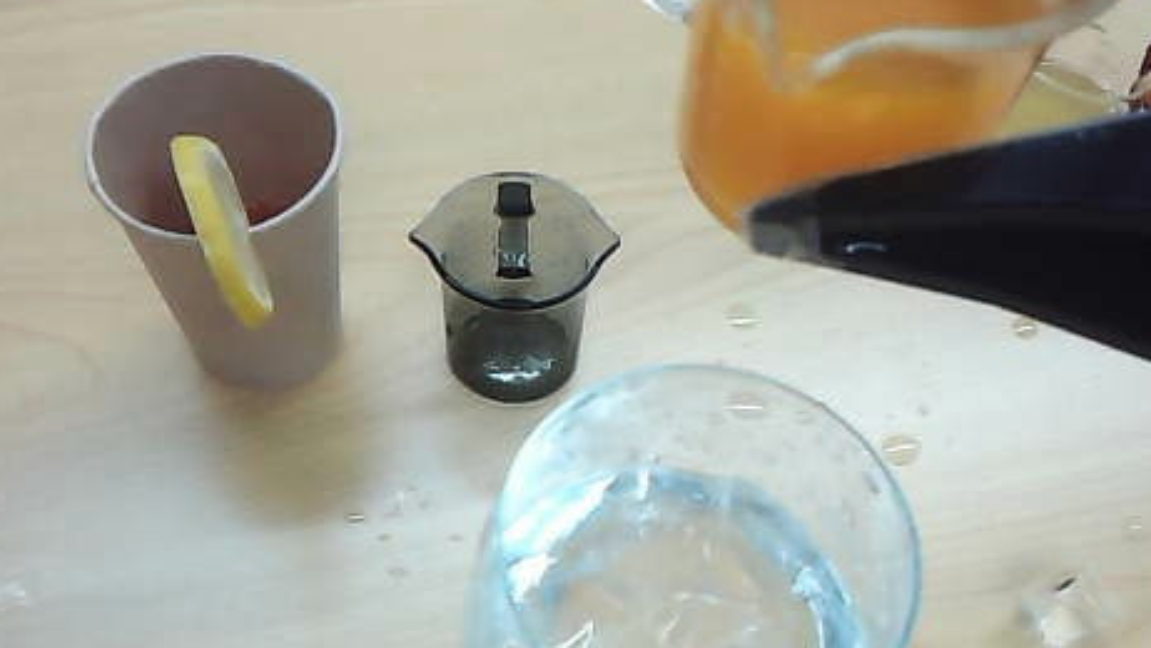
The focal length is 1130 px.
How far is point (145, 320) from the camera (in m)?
0.42
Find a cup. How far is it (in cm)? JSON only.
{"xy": [270, 115], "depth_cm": 37.0}
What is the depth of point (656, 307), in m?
0.44
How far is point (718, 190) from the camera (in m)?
0.18
